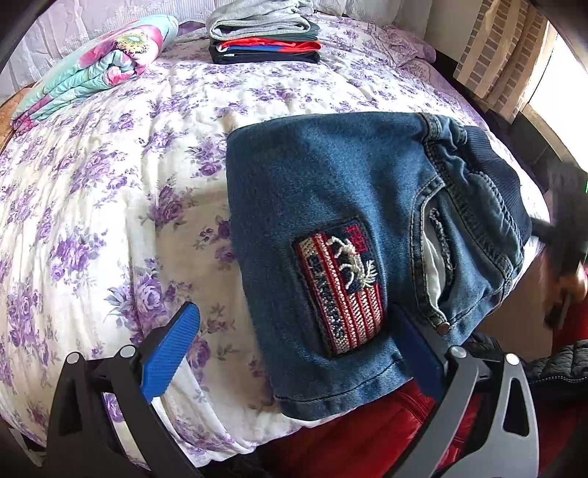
[request] Depth of the spot at pixel column 183, row 138 from the viewer? [centimetres]
[reply] 21.1 cm
[request] Find the depth of the spot at pixel column 234, row 233. [centimetres]
[reply] 12.8 cm
[request] What's the depth to the spot at pixel column 290, row 151? [centimetres]
[reply] 11.3 cm
[request] how much behind the spot at pixel column 184, row 290 is the spot at pixel column 154, row 116
[centimetres]
[reply] 9.3 cm
